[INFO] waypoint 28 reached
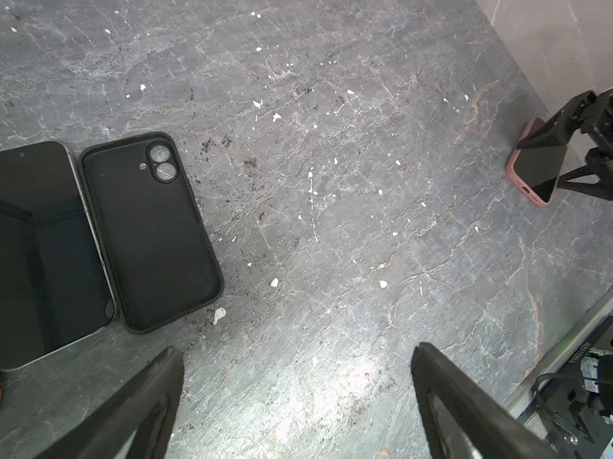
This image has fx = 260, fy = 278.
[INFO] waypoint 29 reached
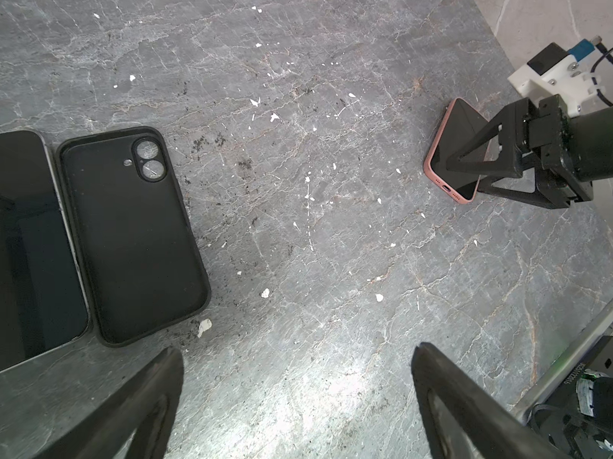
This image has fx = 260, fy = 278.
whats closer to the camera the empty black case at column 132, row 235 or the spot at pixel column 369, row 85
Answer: The empty black case at column 132, row 235
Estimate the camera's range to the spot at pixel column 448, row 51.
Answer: 0.416 meters
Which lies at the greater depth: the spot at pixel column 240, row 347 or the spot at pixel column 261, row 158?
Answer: The spot at pixel column 261, row 158
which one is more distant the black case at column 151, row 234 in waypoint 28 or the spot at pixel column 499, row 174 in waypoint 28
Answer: The spot at pixel column 499, row 174 in waypoint 28
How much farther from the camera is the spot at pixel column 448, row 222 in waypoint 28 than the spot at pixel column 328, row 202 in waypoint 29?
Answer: 0.054 meters
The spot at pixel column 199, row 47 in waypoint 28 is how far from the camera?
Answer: 0.274 meters
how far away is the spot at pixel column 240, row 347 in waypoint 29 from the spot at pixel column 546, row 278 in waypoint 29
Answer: 0.396 meters
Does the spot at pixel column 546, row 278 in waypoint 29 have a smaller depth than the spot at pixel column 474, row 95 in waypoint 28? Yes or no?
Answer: Yes
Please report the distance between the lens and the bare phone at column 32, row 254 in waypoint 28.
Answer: 0.181 meters
